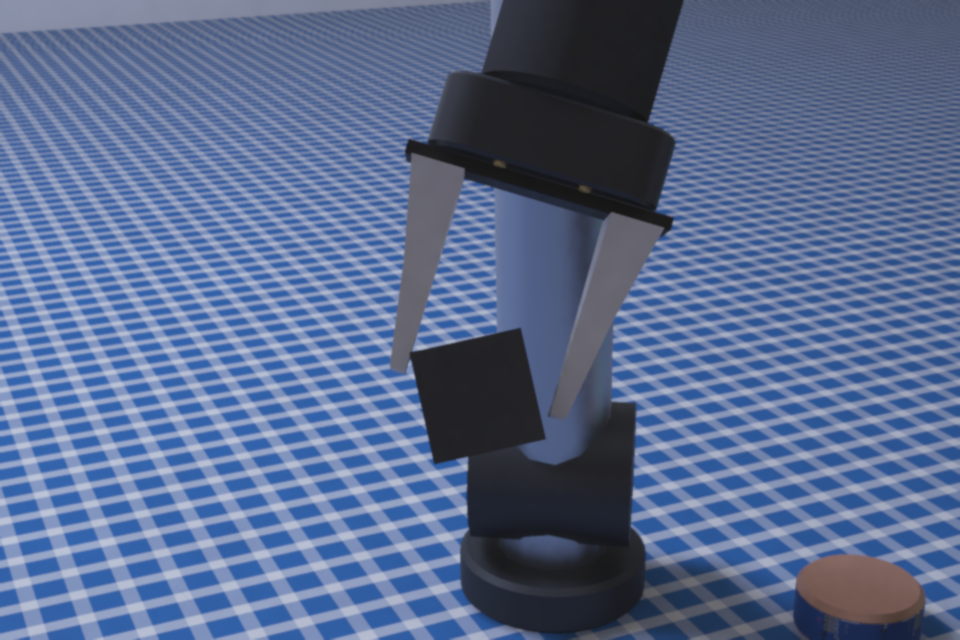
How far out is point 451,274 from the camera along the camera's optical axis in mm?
1670

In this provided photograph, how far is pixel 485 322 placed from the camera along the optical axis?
1520 mm

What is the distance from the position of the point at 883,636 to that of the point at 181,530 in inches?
20.67

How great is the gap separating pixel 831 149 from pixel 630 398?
3.484ft

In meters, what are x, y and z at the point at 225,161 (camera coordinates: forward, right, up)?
(2.177, -0.392, 0.244)

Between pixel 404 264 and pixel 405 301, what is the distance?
0.047ft

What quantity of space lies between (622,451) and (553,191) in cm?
41.5

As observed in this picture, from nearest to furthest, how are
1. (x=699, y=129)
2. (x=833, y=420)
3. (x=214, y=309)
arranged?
1. (x=833, y=420)
2. (x=214, y=309)
3. (x=699, y=129)

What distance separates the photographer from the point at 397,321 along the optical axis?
0.55 meters

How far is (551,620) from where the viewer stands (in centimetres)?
95.3

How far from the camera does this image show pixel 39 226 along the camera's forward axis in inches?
73.04

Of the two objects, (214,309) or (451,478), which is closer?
(451,478)

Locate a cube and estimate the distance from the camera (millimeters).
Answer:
(477,396), 533 millimeters

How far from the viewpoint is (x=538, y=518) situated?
3.109 feet

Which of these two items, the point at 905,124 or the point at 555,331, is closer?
the point at 555,331

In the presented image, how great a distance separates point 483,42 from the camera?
3.19m

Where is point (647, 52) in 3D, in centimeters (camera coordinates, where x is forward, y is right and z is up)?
(53.9, 6.4, 10.2)

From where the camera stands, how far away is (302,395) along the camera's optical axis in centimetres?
133.8
